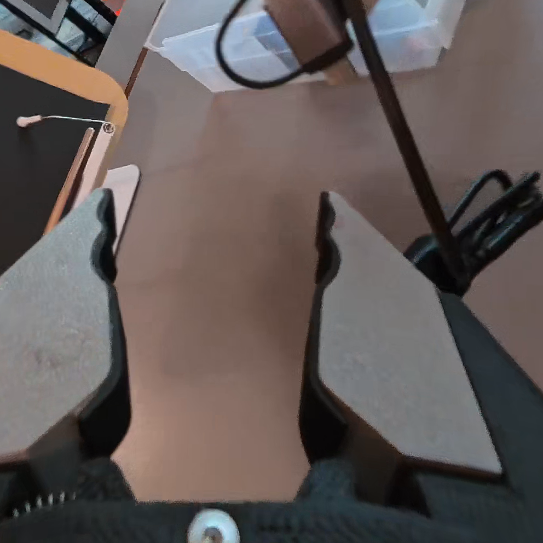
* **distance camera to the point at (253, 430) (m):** 0.339
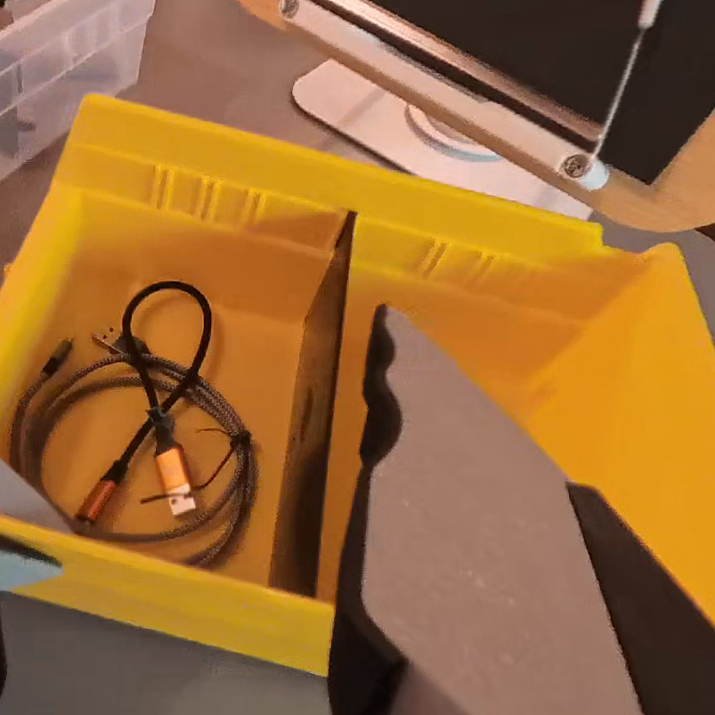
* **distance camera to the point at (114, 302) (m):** 0.370
